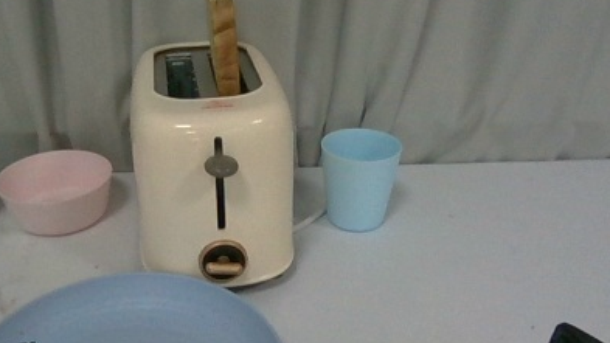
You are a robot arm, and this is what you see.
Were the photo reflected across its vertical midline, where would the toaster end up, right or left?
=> right
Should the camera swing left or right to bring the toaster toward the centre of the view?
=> left
